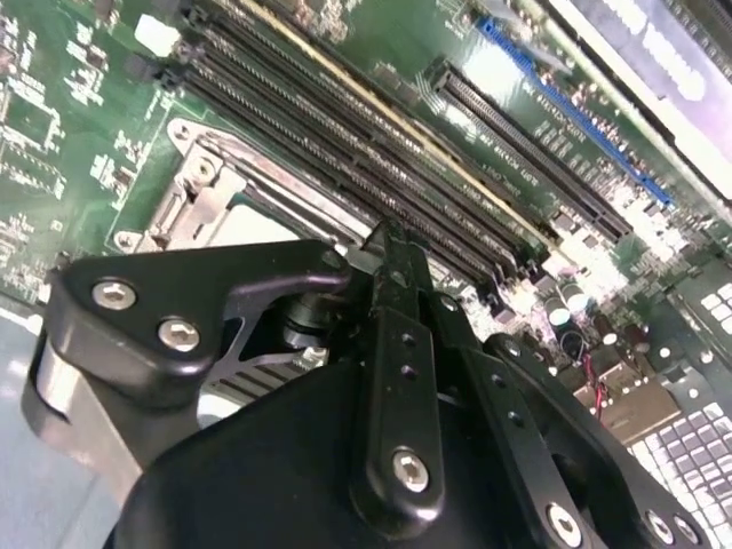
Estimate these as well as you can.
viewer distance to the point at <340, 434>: 2.8 in
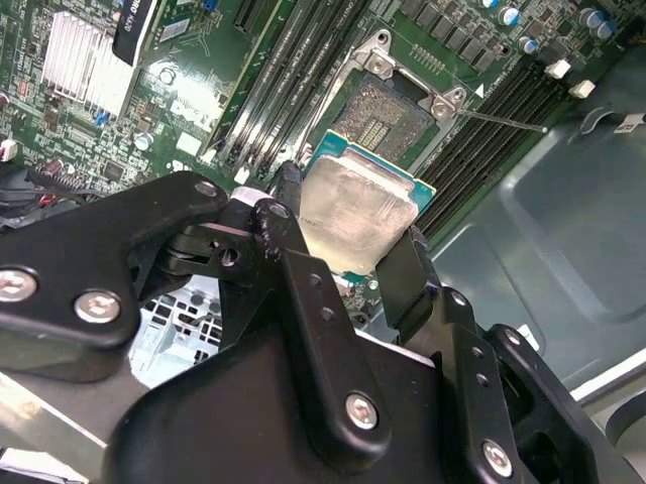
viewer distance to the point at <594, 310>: 6.8 in
